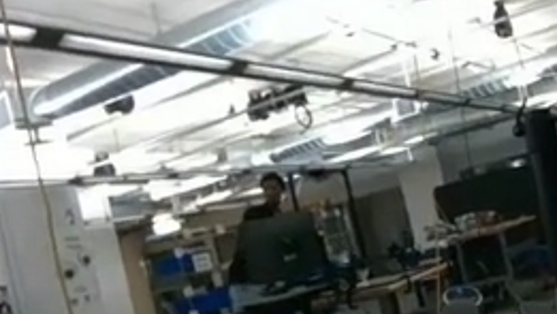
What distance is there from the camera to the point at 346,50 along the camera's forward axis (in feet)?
18.452

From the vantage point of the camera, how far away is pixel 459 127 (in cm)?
572.6

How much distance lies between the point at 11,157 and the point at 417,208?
3233 millimetres

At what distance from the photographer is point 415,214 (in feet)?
18.806

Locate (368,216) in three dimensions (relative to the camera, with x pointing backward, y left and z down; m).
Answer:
(-5.837, -0.763, 0.504)

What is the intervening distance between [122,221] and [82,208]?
37.4cm

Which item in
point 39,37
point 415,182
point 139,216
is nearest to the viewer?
point 39,37

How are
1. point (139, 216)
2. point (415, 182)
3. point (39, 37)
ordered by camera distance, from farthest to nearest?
point (139, 216), point (415, 182), point (39, 37)

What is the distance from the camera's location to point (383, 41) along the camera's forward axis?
18.516ft

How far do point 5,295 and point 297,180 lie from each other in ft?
7.766

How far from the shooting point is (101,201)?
6217mm

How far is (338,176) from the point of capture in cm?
596.3

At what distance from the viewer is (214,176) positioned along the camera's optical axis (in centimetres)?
622.3

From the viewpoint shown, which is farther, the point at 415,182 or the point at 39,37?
the point at 415,182

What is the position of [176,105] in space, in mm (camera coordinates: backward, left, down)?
(-6230, 821, -422)

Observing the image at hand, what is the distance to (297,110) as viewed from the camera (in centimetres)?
615.8

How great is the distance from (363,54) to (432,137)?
90.5 cm

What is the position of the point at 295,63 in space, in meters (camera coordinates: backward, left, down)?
(-5.426, -0.153, -0.709)

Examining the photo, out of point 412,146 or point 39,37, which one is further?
point 412,146

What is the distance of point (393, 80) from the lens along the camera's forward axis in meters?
5.723

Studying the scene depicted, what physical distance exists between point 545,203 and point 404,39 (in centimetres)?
460.7

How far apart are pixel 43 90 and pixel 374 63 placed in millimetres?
2453
